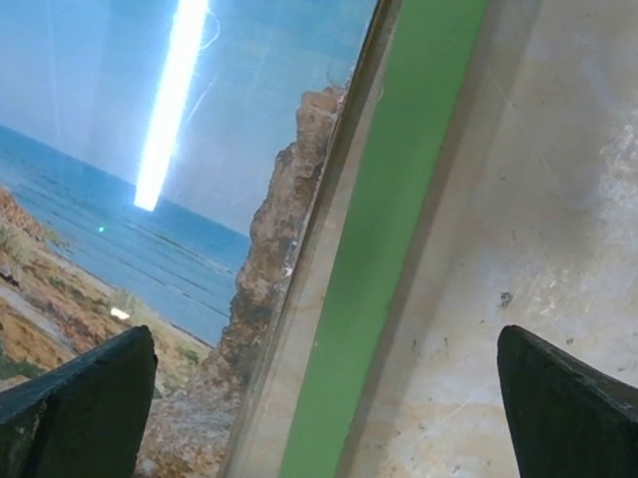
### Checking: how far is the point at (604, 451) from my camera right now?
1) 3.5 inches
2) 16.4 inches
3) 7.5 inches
1

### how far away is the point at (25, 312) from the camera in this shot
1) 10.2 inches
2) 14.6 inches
1

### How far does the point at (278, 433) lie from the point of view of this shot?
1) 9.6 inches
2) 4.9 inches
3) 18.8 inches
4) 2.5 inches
1

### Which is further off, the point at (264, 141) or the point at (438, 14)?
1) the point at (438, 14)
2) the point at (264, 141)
2

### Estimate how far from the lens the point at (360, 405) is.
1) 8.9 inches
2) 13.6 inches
1

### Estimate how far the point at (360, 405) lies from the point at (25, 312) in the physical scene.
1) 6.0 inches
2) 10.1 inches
1

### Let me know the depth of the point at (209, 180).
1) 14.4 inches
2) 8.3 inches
2

